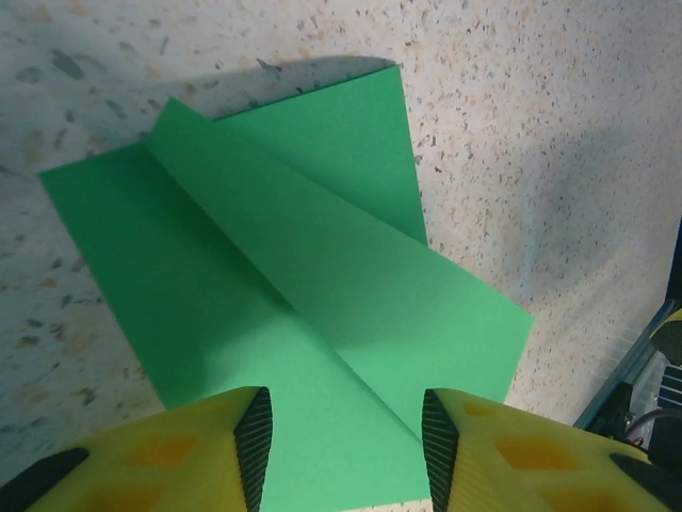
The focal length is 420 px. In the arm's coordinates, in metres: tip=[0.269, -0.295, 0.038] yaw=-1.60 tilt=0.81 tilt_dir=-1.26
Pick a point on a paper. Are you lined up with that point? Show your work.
Paper: pixel (298, 277)
Going straight down, the gripper lands at: (280, 368)
Error right in the picture: about 0.002 m
Error up in the picture: about 0.026 m
Picture right, in the arm's axes = (cos(yaw), sin(yaw)) = (cos(-1.60), sin(-1.60)) = (-0.029, -1.000)
Picture up, in the arm's axes = (-sin(yaw), cos(yaw)) = (1.000, -0.029)
Move = error right * picture right + error up * picture up = 0.002 * (-0.029, -1.000) + 0.026 * (1.000, -0.029) = (0.026, -0.003) m
Target = tip + move = (0.269, -0.295) + (0.026, -0.003) = (0.295, -0.298) m
Distance to move = sqrt(0.026^2 + (-0.003)^2) = 0.026 m
Lined up (within 0.02 m)? 0.026 >= 0.02, so no
